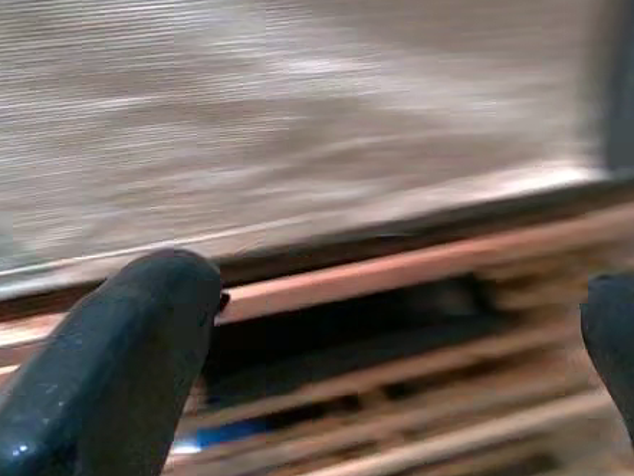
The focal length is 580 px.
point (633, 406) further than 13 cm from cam no
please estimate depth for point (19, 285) 24.1 cm
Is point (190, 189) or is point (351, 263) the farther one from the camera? point (351, 263)
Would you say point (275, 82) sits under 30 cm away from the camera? yes
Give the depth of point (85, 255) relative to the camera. 23.6 cm
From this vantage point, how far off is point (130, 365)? 7.0 cm
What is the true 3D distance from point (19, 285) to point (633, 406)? 22.7 cm
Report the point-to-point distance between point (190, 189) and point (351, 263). 7.9 cm
